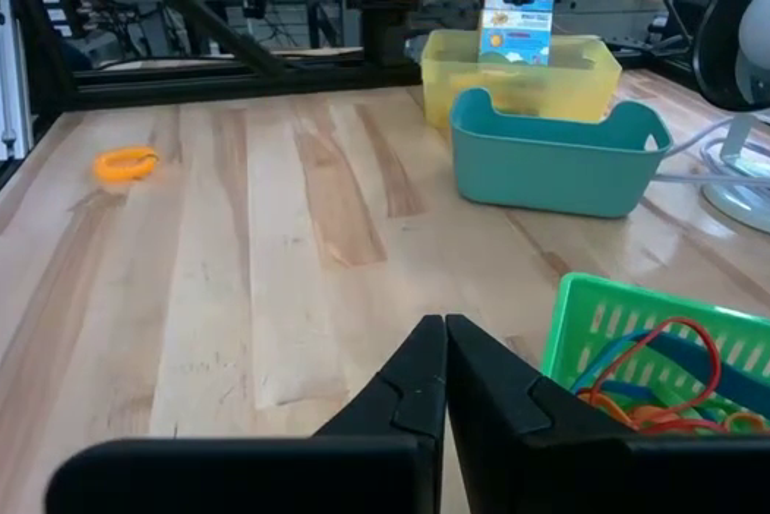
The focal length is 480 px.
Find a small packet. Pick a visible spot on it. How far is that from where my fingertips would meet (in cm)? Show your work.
Where the fingertips would meet: at (453, 340), depth: about 10.9 cm
Small packet: at (516, 34), depth: about 49.8 cm
Ahead = object depth - fingertip depth = 49.8 - 10.9 = 38.9 cm
Right of the fingertips: about 10.4 cm
Down from the fingertips: about -25.5 cm
Total distance = sqrt(ahead^2 + right^2 + down^2) = sqrt(38.9^2 + 10.4^2 + (-25.5)^2) = 47.7 cm
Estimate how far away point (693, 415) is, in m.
0.194
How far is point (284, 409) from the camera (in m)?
0.223
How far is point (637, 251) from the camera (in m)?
0.326
